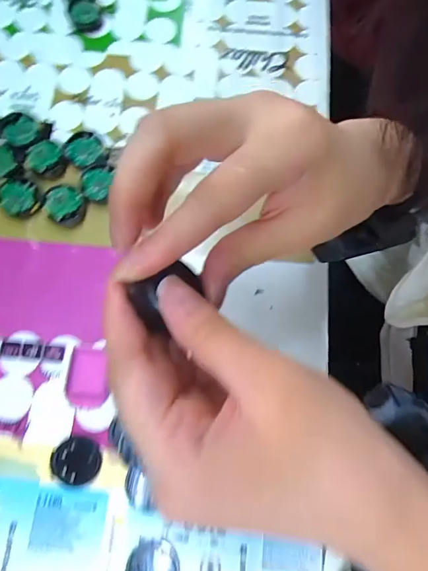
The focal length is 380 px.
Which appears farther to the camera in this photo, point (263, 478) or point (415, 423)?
point (415, 423)

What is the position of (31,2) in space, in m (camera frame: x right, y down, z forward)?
(-0.162, -0.251, 0.338)

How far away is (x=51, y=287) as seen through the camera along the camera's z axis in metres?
0.27

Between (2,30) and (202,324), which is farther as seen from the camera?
(2,30)

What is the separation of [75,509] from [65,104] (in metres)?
0.29

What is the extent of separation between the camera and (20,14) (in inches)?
13.18

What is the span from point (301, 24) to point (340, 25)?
0.579 ft

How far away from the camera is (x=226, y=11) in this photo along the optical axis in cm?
33.9

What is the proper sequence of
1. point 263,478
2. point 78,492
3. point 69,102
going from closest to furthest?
1. point 263,478
2. point 78,492
3. point 69,102

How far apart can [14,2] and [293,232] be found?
0.36 meters

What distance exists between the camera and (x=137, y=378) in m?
0.12

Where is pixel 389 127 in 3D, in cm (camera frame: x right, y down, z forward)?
(7.1, -6.4, 15.4)

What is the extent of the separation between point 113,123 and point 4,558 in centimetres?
30.3

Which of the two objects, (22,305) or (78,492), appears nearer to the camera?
(78,492)

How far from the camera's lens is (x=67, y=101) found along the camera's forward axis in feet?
1.01

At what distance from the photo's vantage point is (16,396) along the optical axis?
0.804ft

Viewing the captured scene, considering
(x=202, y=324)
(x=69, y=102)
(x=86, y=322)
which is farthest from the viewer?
(x=69, y=102)

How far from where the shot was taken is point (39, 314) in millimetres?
261

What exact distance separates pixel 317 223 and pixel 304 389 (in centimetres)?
6.5

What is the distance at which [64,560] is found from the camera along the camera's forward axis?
0.22 meters

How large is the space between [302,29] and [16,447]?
394 mm

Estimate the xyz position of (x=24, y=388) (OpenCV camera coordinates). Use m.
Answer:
(-0.123, 0.067, 0.247)

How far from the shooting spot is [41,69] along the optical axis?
319mm
